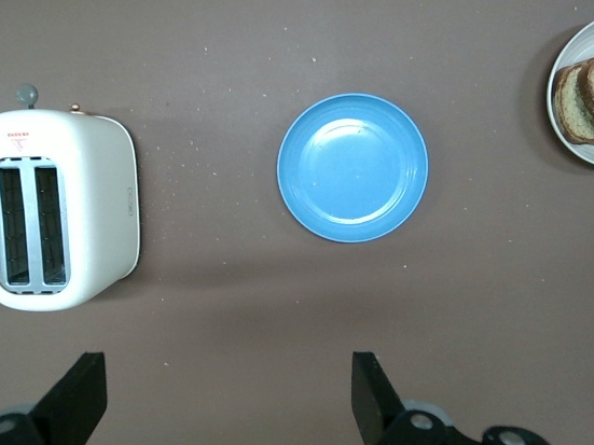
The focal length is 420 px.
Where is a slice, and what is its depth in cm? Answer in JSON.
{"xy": [578, 123], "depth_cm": 53.0}
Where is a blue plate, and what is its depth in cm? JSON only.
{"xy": [353, 161], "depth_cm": 56.7}
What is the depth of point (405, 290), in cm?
58.8
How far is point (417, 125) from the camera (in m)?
0.562
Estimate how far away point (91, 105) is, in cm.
58.7
